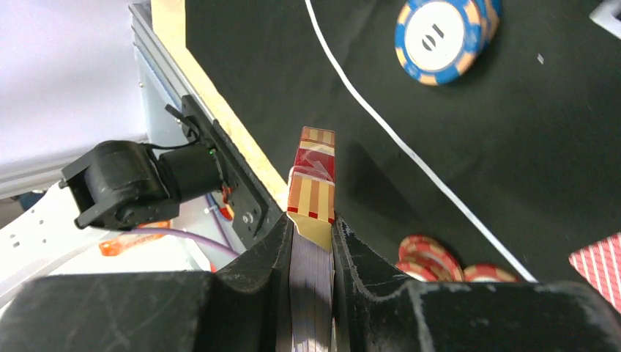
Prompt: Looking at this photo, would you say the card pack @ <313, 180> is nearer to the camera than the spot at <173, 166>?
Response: Yep.

